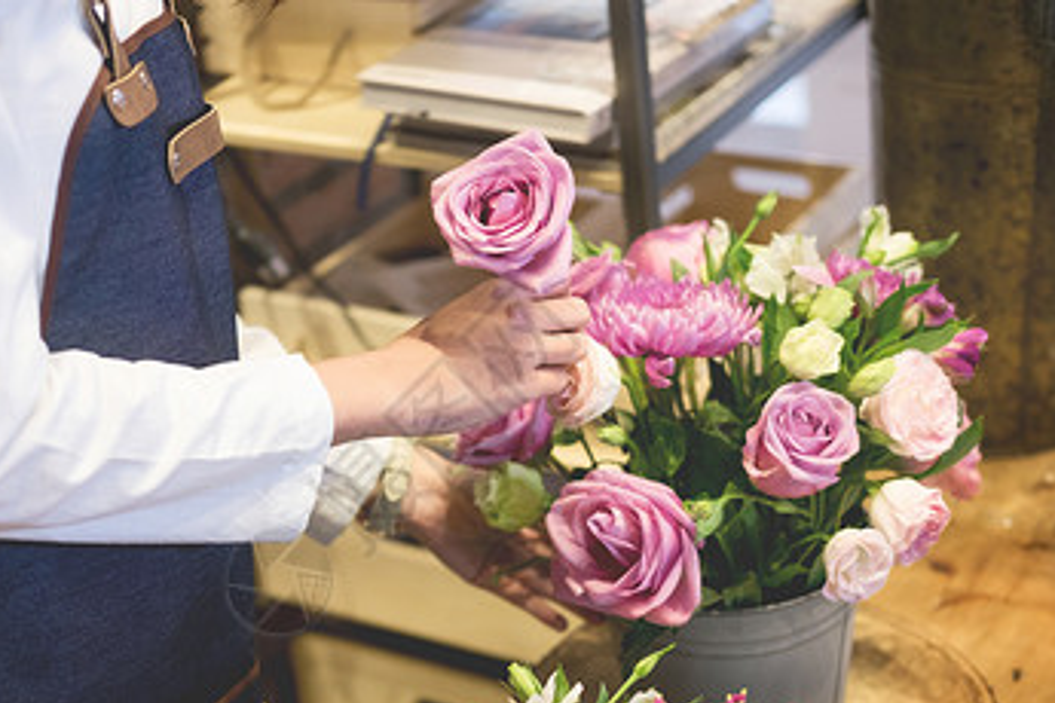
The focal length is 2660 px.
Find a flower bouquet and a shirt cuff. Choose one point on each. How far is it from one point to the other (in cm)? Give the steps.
Flower bouquet: pixel (726, 426), depth ~ 157.0 cm
Shirt cuff: pixel (347, 487), depth ~ 165.8 cm
Gap in the image plane ~ 22.8 cm
Depth gap = 165.8 - 157.0 = 8.8 cm
Straight-line distance = sqrt(gap in the image plane**2 + depth gap**2) = sqrt(22.8**2 + 8.8**2) = 24.4 cm
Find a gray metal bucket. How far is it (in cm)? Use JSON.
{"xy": [766, 667], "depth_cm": 157.7}
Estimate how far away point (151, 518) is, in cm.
140.1
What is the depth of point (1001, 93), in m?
1.87
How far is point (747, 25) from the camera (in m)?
2.04
